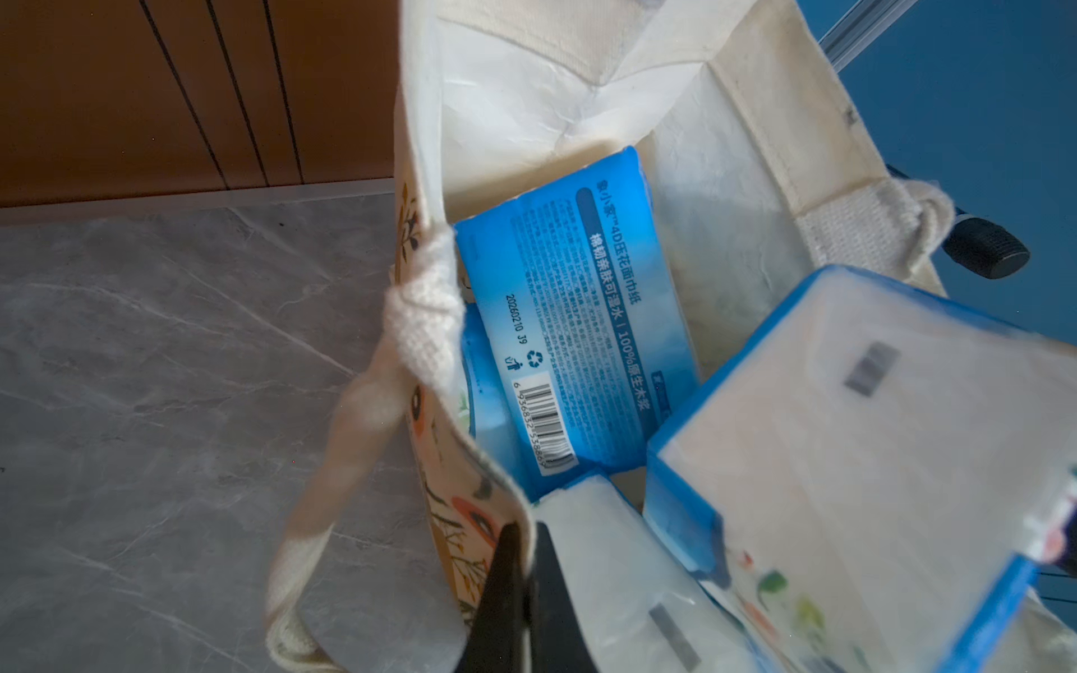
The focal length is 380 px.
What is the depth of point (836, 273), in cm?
12.7
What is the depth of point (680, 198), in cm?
19.4
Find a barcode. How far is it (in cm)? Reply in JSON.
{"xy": [536, 398], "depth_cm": 18.5}
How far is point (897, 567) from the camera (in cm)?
9.2
